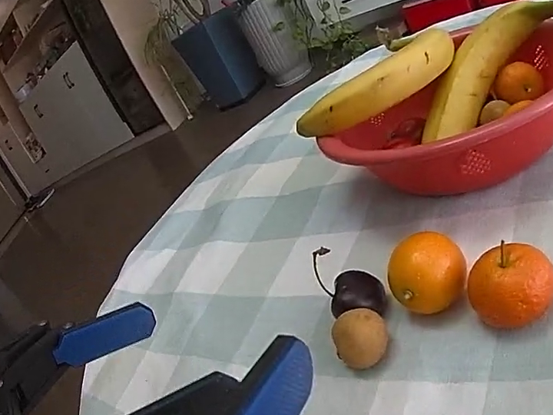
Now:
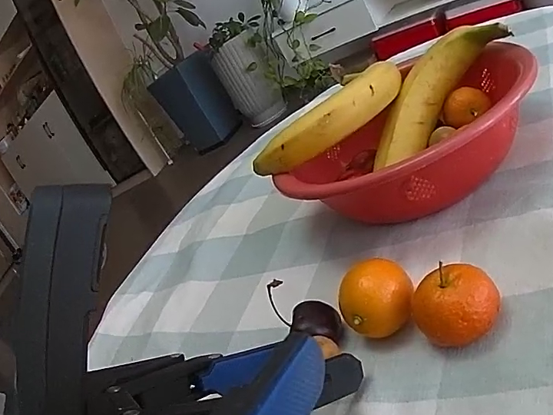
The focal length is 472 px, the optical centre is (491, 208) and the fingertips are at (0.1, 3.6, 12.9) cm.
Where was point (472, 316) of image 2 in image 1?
[532, 299]
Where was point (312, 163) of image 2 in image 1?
[358, 128]
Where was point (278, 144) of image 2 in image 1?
[326, 106]
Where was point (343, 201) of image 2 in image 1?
[391, 170]
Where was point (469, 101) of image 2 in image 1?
[523, 76]
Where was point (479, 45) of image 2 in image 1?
[536, 21]
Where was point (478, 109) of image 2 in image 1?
[533, 86]
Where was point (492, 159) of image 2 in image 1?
[547, 139]
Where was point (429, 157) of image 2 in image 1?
[491, 133]
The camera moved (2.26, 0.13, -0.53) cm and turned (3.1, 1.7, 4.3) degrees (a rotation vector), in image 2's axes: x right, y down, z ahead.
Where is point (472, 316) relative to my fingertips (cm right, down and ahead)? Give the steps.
Same point in image 1: (532, 299)
Lens distortion: small
With the camera's turn undone = (532, 299) rotated by (-3.1, -1.7, -4.3) degrees = (526, 323)
Disparity in x = 526 − 472 = 54 px
Pixels from centre = 526 − 491 = 35 px
Depth = (focal length × move right − pixels from centre × move ahead) / disparity = (472 × 2.26 − 35 × (-0.53)) / 54 = (1066.72 − (-18.55)) / 54 = 1085.27 / 54 = 20.1 cm
Right of the camera = (x − centre x) × depth / focal length = (472 − 491) × 20.1 / 472 = -0.8 cm
Down from the camera = (y − centre y) × depth / focal length = (316 − 208) × 20.1 / 472 = 4.6 cm
From the fingertips = (right, down, depth) − fingertips = (-0.8, 4.6, 20.1) − (0.1, 3.6, 12.9) = (-0.9, 1.0, 7.2) cm
Between the fingers? no
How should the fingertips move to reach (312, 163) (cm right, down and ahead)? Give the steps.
Same point in image 1: (358, 128)
Lens distortion: too large to triangulate
Depth ≈ 32.2 cm
Right of the camera ≈ -12.9 cm
Down from the camera ≈ -3.3 cm
From the fingertips = (right, down, depth) − fingertips = (-12.9, -3.3, 32.2) − (0.1, 3.6, 12.9) = (-13.0, -6.9, 19.3) cm
Between the fingers? no
